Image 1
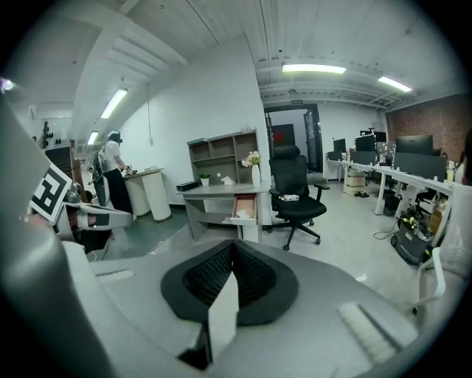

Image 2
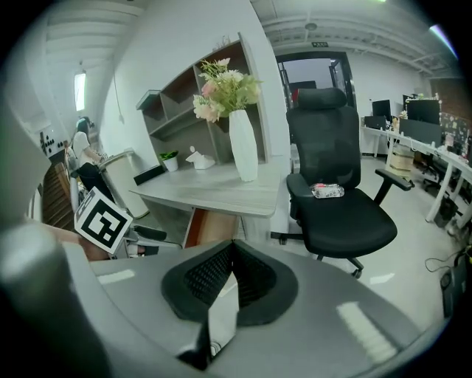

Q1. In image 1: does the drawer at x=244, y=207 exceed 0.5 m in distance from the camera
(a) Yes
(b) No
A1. (a) Yes

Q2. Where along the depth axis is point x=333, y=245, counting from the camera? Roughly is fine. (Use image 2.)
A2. 0.3 m

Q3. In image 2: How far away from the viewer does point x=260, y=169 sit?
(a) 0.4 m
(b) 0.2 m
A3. (a) 0.4 m

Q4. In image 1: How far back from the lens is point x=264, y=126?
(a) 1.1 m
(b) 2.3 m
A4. (a) 1.1 m

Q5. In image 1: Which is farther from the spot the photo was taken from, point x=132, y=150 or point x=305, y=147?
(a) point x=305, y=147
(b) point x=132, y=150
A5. (a) point x=305, y=147

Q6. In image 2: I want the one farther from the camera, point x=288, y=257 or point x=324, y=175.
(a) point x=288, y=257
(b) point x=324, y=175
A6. (b) point x=324, y=175

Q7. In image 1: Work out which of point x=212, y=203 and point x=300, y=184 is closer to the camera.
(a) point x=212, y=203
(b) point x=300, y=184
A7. (b) point x=300, y=184

